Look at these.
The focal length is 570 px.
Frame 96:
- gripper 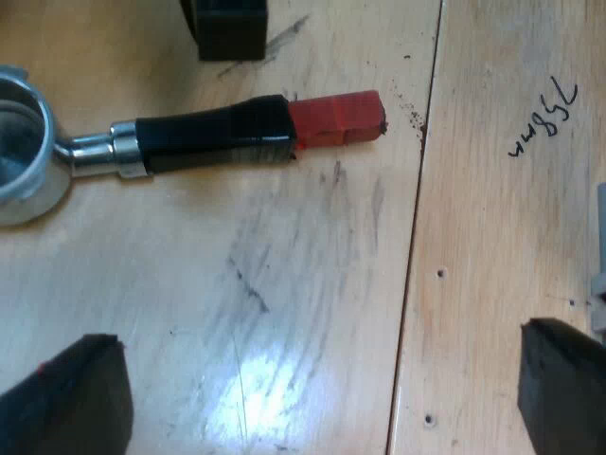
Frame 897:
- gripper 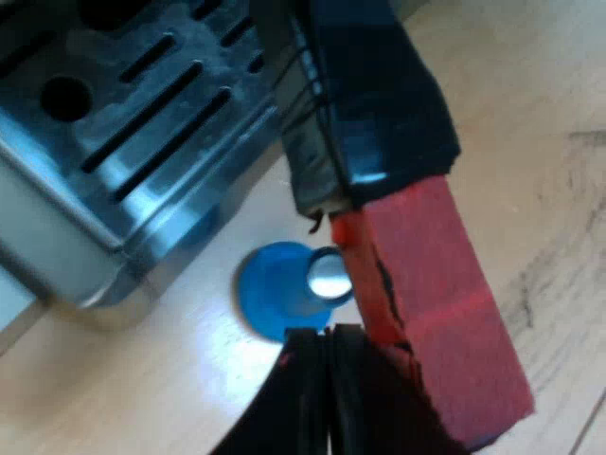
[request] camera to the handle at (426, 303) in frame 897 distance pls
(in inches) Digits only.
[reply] 3.9
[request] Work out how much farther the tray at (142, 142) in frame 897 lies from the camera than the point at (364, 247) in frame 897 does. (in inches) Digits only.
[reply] 4.8
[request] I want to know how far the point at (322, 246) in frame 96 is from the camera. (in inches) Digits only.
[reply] 11.1
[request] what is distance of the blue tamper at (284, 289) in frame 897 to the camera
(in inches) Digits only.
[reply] 9.9
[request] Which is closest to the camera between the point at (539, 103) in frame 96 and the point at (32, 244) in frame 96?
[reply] point at (32, 244) in frame 96
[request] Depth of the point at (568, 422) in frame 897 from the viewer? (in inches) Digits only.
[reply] 13.2
